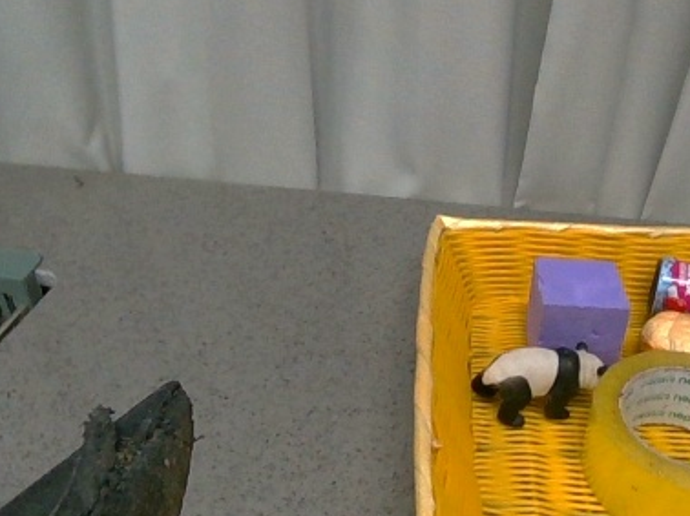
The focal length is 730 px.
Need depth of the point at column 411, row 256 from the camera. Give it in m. 0.643 m
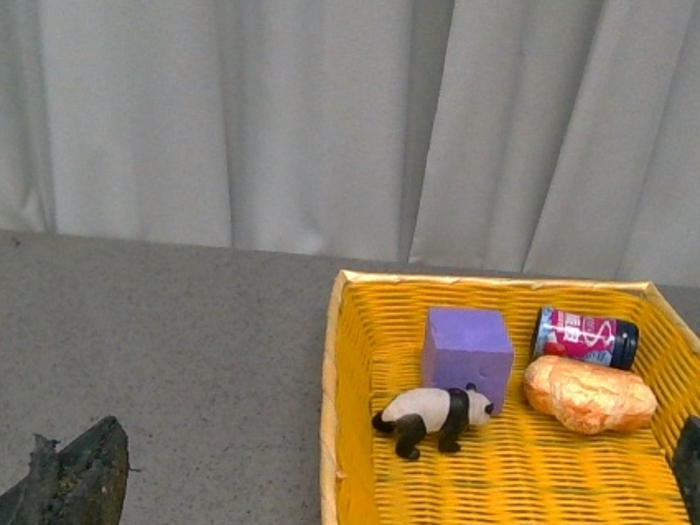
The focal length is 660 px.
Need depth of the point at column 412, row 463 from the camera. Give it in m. 0.456 m
